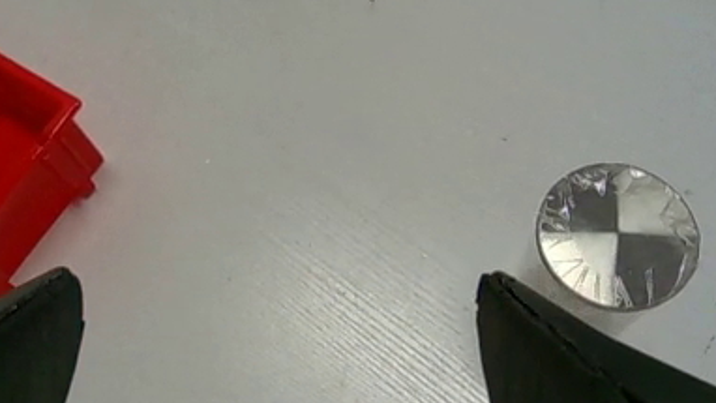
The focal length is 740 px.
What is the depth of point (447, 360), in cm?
45.5
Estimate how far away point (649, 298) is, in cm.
30.8
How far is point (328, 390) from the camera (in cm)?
45.5
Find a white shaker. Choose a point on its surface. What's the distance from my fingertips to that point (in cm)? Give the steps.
Where the fingertips would meet: pixel (278, 286), depth ≈ 14.9 cm
White shaker: pixel (619, 235), depth ≈ 31.7 cm
Forward = object depth − fingertip depth = 31.7 − 14.9 = 16.8 cm
Right of the fingertips ≈ 14.1 cm
Down from the fingertips ≈ -0.3 cm
Distance = √(forward² + right² + down²) = √(16.8² + 14.1² + (-0.3)²) = 21.9 cm
